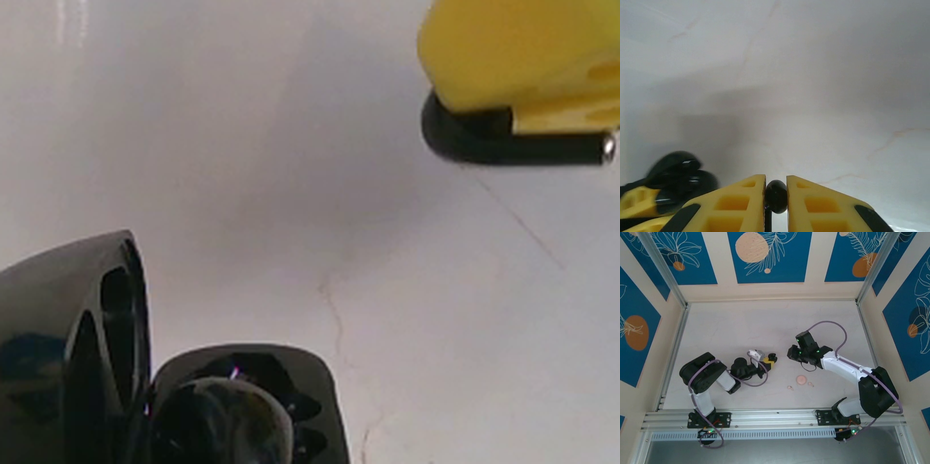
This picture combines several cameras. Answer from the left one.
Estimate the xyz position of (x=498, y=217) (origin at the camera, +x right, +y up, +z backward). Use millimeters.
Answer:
(67, 5, -331)

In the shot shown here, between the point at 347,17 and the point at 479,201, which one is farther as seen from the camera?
the point at 347,17

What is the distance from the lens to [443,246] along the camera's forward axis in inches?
11.80

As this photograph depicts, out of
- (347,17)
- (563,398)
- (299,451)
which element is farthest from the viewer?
(347,17)

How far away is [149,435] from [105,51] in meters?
0.259

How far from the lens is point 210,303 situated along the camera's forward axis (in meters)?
0.234

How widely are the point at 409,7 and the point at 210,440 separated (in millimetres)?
422

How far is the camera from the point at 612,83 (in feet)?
0.459

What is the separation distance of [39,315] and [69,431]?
1.2 cm

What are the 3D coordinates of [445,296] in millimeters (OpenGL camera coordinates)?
(41, -20, -278)

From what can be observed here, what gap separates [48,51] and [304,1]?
0.514ft

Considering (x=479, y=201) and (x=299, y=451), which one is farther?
(x=479, y=201)

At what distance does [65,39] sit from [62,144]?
0.066 m

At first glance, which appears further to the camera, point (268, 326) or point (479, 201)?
point (479, 201)

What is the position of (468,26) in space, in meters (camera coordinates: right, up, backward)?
(0.024, 0.032, -0.143)

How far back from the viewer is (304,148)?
0.316 m

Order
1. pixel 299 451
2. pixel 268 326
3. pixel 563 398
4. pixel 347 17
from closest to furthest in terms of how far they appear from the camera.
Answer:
pixel 299 451 → pixel 268 326 → pixel 563 398 → pixel 347 17

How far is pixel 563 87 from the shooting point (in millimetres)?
140

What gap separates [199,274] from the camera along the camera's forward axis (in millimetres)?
242

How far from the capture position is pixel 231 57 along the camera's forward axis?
1.154 ft

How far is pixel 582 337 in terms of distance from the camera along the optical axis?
28.9 centimetres

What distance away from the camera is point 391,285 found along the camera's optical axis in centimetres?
27.2

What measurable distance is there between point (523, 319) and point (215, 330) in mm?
107
